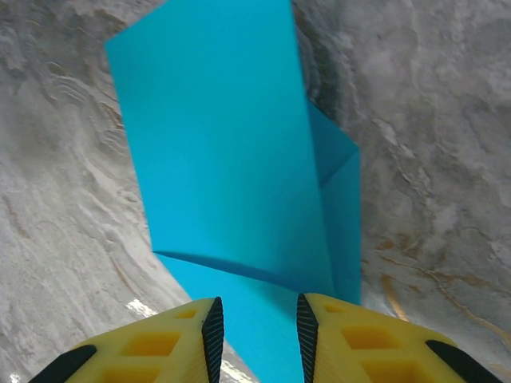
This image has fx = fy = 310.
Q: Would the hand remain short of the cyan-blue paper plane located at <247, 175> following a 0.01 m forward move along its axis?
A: yep
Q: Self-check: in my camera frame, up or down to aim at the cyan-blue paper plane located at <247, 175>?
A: Up, in the camera frame.
